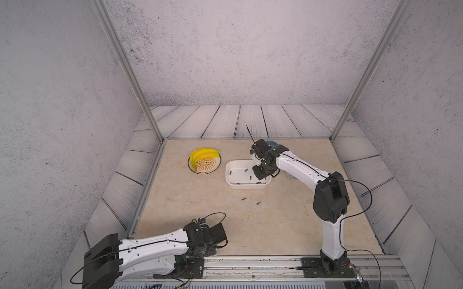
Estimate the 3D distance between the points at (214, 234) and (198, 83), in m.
0.75
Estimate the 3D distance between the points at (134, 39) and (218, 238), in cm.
91.3
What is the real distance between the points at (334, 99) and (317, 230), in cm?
72.1
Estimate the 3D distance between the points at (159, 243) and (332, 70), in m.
1.06
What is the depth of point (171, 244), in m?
0.52
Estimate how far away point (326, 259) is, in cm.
65.5
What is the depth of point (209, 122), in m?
1.17
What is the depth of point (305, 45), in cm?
84.0
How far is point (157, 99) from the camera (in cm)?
104.6
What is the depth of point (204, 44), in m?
0.83
